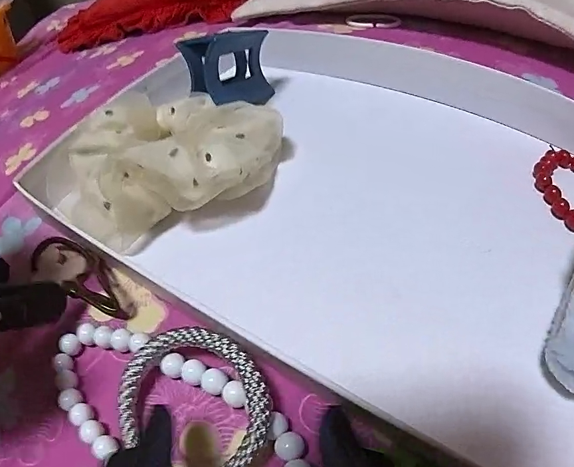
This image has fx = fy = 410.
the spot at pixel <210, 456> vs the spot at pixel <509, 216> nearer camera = the spot at pixel <210, 456>
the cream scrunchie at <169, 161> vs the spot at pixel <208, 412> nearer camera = the spot at pixel <208, 412>
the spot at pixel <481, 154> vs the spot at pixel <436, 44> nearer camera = the spot at pixel <481, 154>
